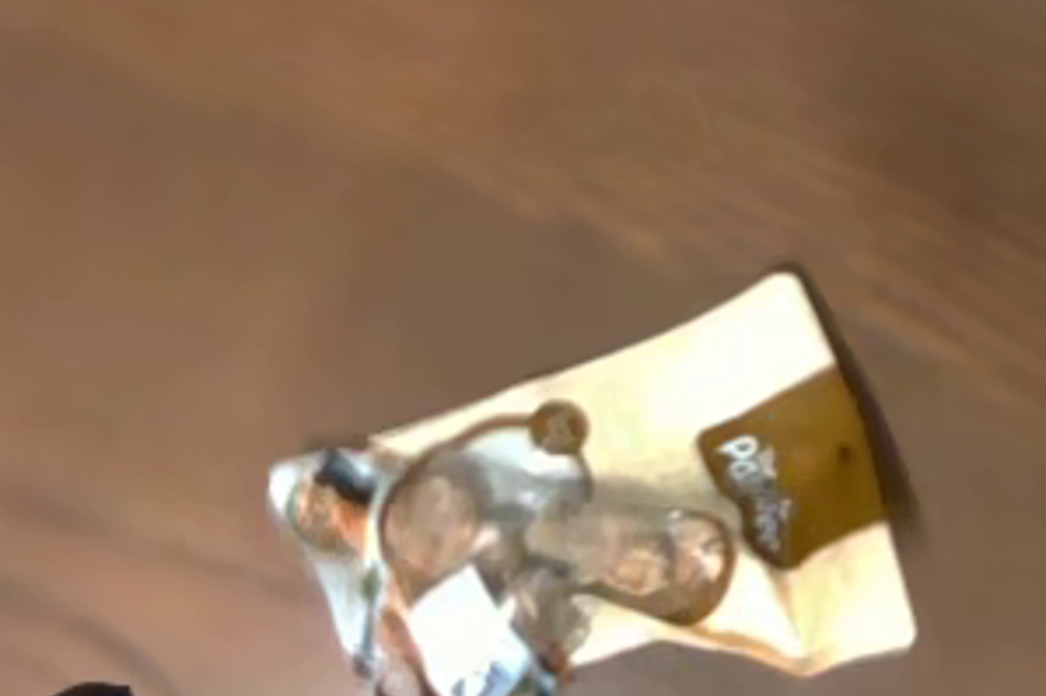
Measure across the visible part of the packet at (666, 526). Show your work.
True span: about 21.7 cm
Opposite edges: (346, 649), (872, 448)
Span in the image = sqrt((872 - 346)^2 + (649 - 448)^2) = 563 px
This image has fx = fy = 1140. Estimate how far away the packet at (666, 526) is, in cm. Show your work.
Depth = focal length * true span / span in the image = 1140 * 21.7 / 563 = 43.9 cm
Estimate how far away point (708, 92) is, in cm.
49.2
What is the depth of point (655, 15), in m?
0.499
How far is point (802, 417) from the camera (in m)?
0.460
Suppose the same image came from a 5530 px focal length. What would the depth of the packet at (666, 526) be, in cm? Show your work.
Depth = focal length * true span / span in the image = 5530 * 21.7 / 563 = 213.1 cm
